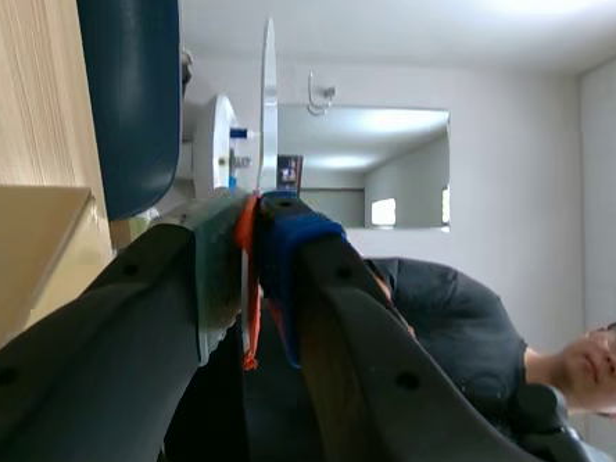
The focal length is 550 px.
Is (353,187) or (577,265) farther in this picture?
(353,187)

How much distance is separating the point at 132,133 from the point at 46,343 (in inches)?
21.68

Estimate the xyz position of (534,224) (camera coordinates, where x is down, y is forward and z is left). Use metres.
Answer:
(-0.038, 2.792, -1.167)

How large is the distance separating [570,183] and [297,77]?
4.975 ft

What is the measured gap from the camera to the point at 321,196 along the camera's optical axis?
10.214ft

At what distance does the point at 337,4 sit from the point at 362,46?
0.434 metres

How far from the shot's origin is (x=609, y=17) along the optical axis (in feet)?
6.988

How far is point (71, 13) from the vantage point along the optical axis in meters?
0.457

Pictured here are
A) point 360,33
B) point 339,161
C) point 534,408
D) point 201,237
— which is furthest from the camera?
point 339,161

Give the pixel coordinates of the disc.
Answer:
(267, 101)

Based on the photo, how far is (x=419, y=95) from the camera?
2757 millimetres

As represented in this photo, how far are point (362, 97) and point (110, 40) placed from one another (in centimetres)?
232.3

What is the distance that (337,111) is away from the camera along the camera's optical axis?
2753 mm

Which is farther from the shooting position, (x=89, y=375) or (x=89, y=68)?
(x=89, y=68)

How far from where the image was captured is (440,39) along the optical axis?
2409 mm

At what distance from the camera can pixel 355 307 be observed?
3.17 inches

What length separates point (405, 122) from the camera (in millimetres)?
2821

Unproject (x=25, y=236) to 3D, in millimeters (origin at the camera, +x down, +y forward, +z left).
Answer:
(2, 187, 98)

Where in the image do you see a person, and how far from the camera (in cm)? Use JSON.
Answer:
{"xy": [504, 339], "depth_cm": 113.6}
